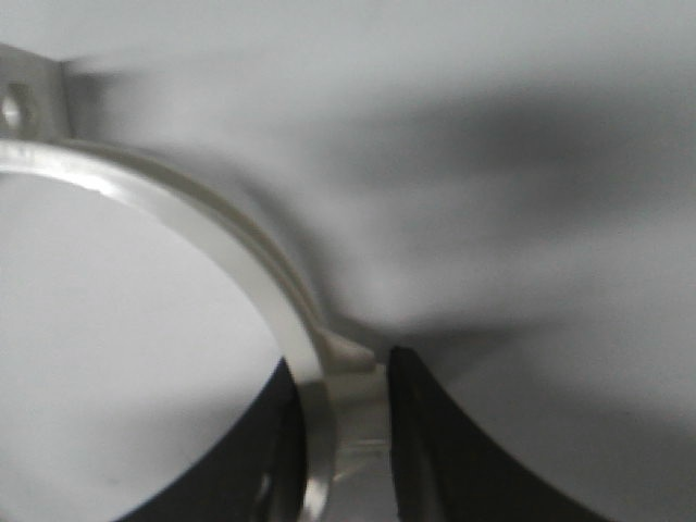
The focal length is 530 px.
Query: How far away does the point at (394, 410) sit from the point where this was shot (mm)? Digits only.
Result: 88
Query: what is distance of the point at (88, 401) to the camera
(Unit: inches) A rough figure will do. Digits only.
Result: 5
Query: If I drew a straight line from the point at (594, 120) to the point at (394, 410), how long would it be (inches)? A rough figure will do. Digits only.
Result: 3
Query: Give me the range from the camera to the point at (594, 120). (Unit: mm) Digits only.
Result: 115
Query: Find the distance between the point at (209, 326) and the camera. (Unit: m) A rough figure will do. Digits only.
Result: 0.13
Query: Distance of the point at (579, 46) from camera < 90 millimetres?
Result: No.
